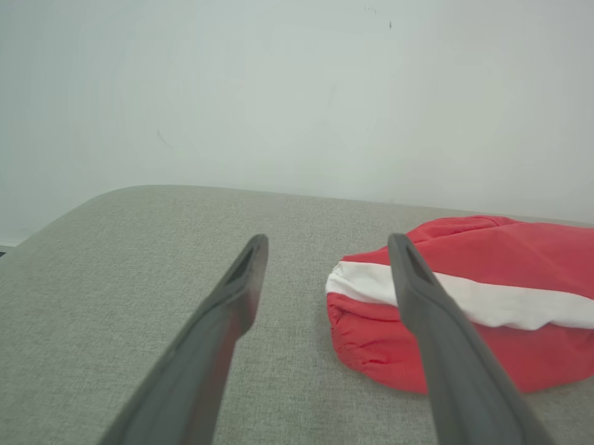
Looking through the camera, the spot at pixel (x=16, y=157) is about 65.5 centimeters away.
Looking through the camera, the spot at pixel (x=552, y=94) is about 48.8 centimeters away.
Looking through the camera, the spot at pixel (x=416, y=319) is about 7.9 centimeters away.
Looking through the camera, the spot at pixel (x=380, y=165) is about 57.9 centimeters away.
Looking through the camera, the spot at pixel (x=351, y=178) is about 59.5 centimeters away.
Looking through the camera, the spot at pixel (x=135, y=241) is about 32.7 centimeters away.
